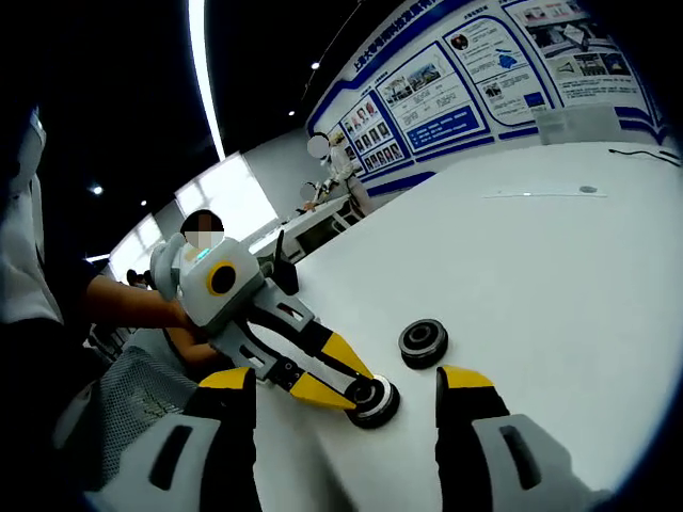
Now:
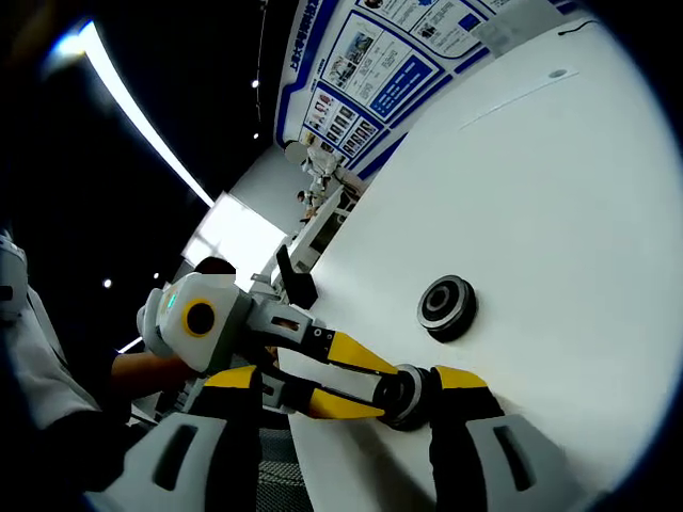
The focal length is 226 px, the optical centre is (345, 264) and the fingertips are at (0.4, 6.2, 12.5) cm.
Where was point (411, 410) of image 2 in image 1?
[378, 411]
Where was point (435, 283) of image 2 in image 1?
[421, 321]
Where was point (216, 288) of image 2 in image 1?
[244, 258]
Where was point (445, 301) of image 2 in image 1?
[425, 337]
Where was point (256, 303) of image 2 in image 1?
[267, 284]
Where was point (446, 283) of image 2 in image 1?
[430, 324]
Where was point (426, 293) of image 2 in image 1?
[411, 326]
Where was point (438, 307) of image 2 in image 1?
[417, 340]
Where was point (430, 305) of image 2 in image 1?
[412, 336]
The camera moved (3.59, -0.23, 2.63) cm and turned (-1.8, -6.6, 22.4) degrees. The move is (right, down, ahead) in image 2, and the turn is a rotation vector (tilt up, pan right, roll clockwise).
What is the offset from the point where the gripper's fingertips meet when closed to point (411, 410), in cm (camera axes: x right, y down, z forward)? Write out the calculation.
In image 1: (378, 411)
Lens distortion: too large to triangulate
Estimated depth ≈ 10.1 cm
Right of the camera ≈ 3.6 cm
Down from the camera ≈ 8.0 cm
From the fingertips = (right, down, depth) - fingertips = (3.6, 8.0, 10.1) - (0.4, 6.2, 12.5) = (3.2, 1.8, -2.4) cm
If I closed now, would that point be between the fingertips? no
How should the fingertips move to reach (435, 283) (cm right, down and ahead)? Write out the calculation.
In image 1: (421, 321)
Lens distortion: small
Without the rotation = (421, 321) rotated by (1.8, 6.6, -22.4) degrees = (466, 277)
Disparity in x = 466 - 435 = 31 px
Pixels from centre = 466 - 345 = 121 px
Depth = (focal length * move right - pixels from centre * move ahead) / disparity = (226 * 3.59 - 121 * 2.63) / 31 = (811.34 - 318.23) / 31 = 493.11 / 31 = 15.9 cm
Right of the camera ≈ 6.7 cm
Down from the camera ≈ 1.4 cm
From the fingertips = (right, down, depth) - fingertips = (6.7, 1.4, 15.9) - (0.4, 6.2, 12.5) = (6.3, -4.8, 3.4) cm
If I closed now, would that point be between the fingertips? no
